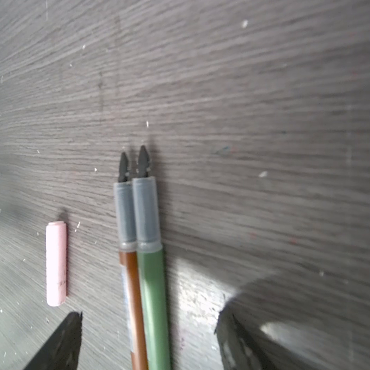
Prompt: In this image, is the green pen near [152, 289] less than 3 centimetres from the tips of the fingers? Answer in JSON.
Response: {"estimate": true}

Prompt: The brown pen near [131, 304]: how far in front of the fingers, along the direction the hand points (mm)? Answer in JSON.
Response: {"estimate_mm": 15}

